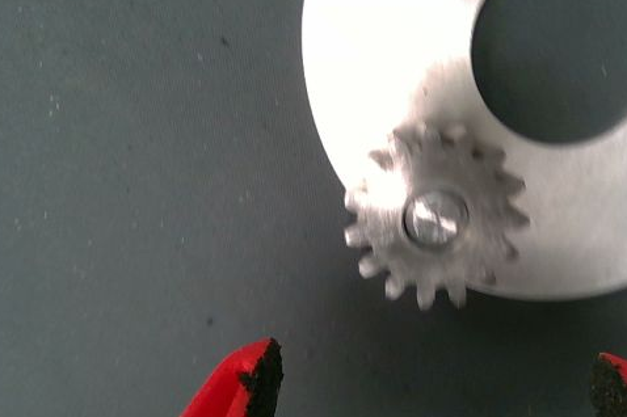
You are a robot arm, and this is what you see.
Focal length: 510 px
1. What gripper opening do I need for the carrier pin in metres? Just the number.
0.014
